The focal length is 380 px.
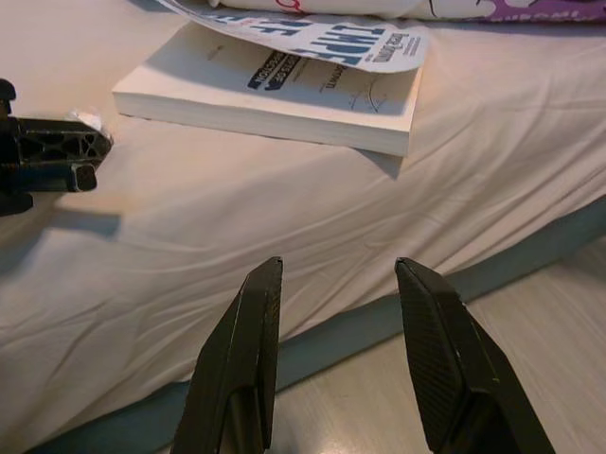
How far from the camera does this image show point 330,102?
0.739ft

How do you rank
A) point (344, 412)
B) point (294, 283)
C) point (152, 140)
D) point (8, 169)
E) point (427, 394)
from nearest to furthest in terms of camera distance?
point (427, 394) < point (8, 169) < point (152, 140) < point (294, 283) < point (344, 412)

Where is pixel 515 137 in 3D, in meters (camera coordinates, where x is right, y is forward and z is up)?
(0.148, 0.269, 0.059)

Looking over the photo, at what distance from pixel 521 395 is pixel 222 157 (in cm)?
17.5

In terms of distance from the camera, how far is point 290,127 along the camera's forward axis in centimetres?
21.8

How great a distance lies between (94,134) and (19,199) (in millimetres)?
48

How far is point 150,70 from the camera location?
236 mm

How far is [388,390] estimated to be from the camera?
56.1cm

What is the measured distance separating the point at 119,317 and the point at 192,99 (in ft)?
0.428

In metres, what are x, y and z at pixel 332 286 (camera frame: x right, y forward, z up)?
(0.022, 0.298, -0.050)

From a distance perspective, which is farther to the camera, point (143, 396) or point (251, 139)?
point (143, 396)

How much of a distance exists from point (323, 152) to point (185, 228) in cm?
8.7

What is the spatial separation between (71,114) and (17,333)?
4.61 inches

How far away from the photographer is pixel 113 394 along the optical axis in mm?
262

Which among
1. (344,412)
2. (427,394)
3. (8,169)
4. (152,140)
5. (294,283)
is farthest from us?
(344,412)

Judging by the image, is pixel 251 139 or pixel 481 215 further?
pixel 481 215

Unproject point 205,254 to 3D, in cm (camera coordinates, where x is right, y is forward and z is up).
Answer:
(-5.5, 21.3, -1.8)

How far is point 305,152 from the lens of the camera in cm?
21.6

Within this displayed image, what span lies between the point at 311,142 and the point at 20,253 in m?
0.154

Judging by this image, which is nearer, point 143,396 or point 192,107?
point 192,107

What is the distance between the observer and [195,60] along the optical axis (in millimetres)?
243

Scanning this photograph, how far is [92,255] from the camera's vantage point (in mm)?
184

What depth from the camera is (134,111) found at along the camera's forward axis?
22.1 centimetres
